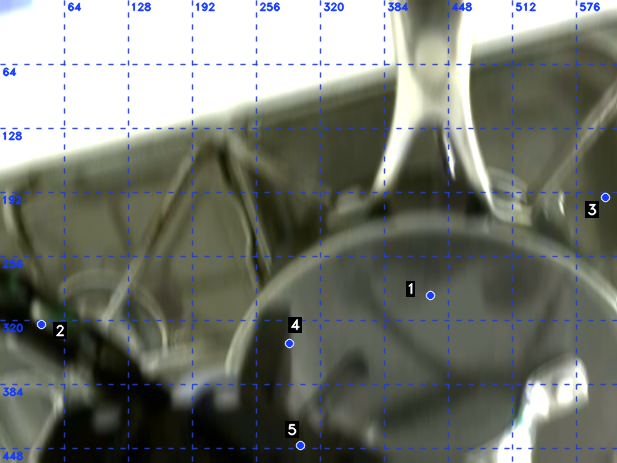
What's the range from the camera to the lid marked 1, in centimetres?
24.5 centimeters.

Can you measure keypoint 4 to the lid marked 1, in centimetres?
11.1 centimeters.

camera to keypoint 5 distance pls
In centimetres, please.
9.2 centimeters.

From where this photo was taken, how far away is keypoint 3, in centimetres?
34.5 centimeters.

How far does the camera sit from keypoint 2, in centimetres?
13.0 centimeters.

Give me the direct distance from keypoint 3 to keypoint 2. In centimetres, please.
30.2 centimeters.

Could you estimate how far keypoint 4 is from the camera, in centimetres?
14.6 centimeters.

